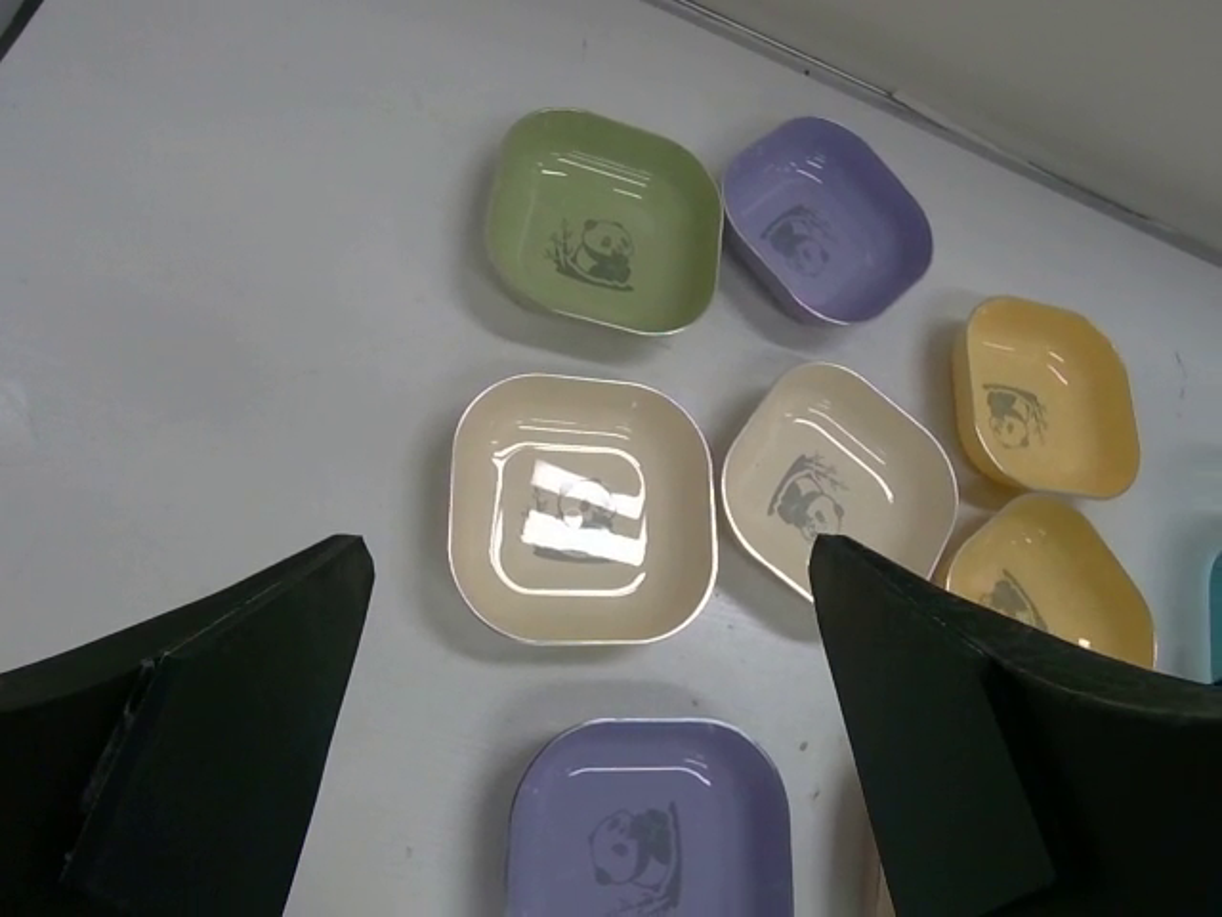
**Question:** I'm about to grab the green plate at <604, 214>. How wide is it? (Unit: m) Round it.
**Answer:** 0.14 m

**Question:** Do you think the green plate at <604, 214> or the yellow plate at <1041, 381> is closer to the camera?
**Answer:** the green plate

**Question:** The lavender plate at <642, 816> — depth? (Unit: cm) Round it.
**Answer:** 38 cm

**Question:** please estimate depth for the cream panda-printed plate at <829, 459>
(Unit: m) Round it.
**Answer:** 0.48 m

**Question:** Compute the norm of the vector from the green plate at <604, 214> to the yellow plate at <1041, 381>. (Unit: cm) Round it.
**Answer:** 35 cm

